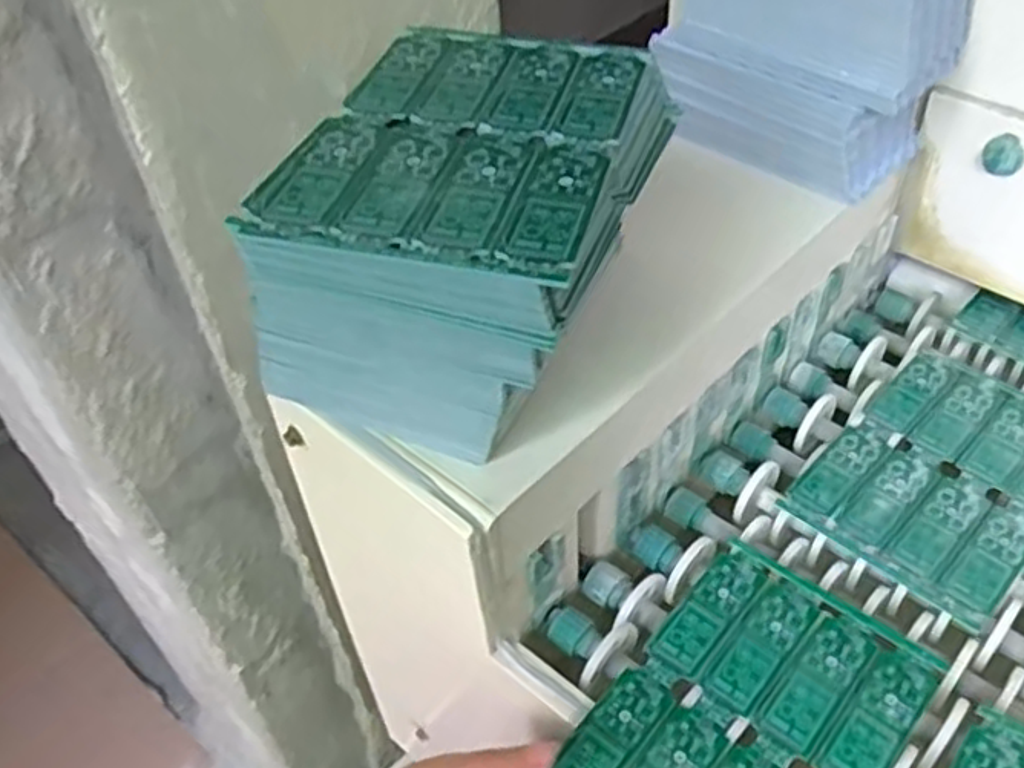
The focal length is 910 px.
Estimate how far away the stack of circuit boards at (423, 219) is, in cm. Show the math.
Opposite edges: (545, 41), (330, 418)
Real size ≈ 19.3 cm
Size in pixels = √((545 - 330)² + (418 - 41)²) = 434 px
Depth = focal length · real size / size in pixels = 910 · 19.3 / 434 = 40.5 cm
